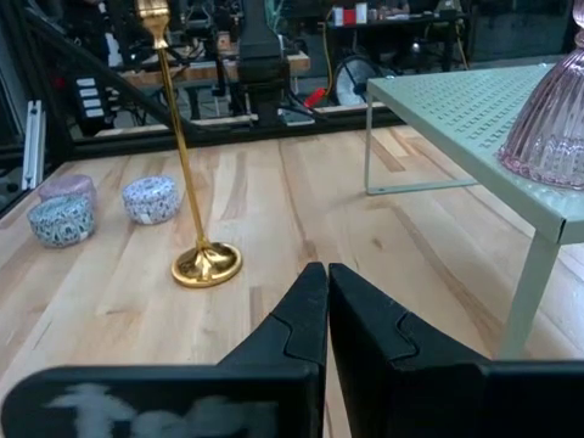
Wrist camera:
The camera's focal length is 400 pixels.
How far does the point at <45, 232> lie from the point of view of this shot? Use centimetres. 41.8 cm
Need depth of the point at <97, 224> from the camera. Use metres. 0.477 m
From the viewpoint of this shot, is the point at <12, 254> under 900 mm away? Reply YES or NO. YES
